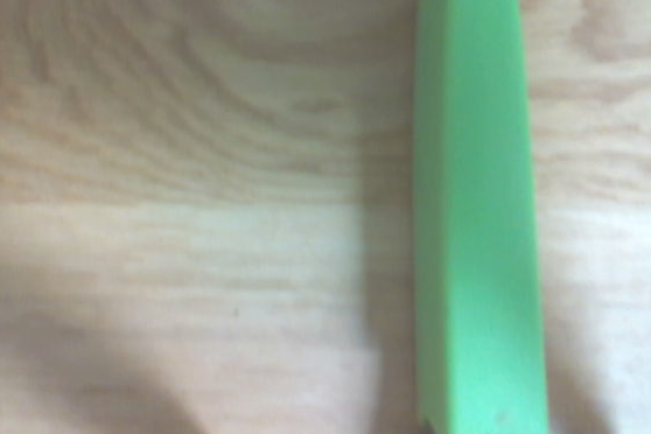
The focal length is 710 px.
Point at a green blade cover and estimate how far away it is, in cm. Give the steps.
Location: (481, 352)
Opposite edges: (414, 164), (530, 159)
Apparent size = sqrt((530 - 414)^2 + (164 - 159)^2) = 116 px
Physical size ≈ 2.2 cm
Depth = focal length * physical size / apparent size = 710 * 2.2 / 116 = 13.5 cm
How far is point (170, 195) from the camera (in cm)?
14.5
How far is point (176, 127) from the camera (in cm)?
14.5
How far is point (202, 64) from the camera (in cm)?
14.5
